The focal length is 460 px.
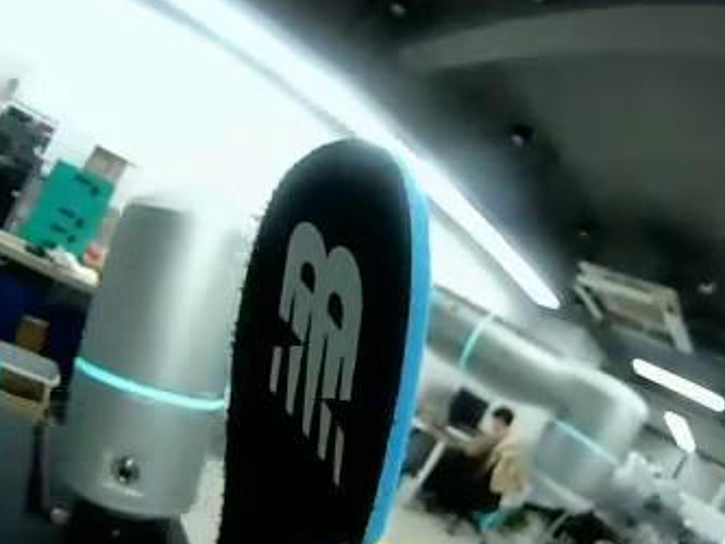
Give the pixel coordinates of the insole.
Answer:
(323, 360)

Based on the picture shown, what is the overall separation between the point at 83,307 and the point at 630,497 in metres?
2.842

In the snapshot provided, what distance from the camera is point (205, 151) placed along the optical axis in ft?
9.804

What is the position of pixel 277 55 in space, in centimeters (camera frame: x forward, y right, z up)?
(275.7, -54.0, 144.6)

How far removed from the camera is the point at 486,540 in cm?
393.0

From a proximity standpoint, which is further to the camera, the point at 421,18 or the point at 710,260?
the point at 710,260

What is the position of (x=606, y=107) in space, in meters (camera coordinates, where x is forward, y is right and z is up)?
(2.786, 1.673, 1.242)

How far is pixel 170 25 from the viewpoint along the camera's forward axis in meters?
2.692

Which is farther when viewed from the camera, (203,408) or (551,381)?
(551,381)

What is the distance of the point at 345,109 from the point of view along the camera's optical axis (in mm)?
3144

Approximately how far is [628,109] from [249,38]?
2.513 m

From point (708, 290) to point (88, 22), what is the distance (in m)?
5.053

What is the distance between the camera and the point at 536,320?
508.6 centimetres

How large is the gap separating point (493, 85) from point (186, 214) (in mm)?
3635

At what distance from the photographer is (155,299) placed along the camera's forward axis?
22.6 cm

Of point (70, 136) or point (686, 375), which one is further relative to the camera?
point (686, 375)

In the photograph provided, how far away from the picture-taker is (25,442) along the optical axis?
1.985 ft

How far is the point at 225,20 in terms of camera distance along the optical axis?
2.537 m
